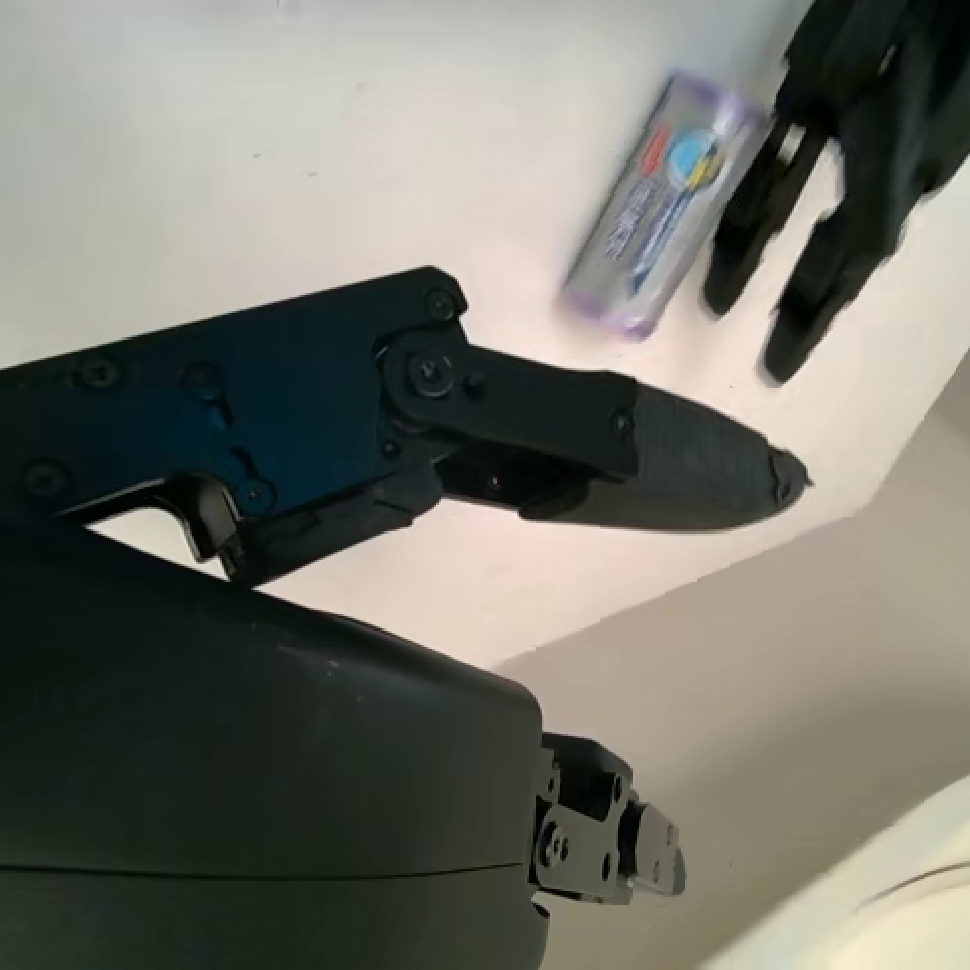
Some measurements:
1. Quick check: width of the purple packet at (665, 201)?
4.8 cm.
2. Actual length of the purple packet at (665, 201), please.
11.4 cm.
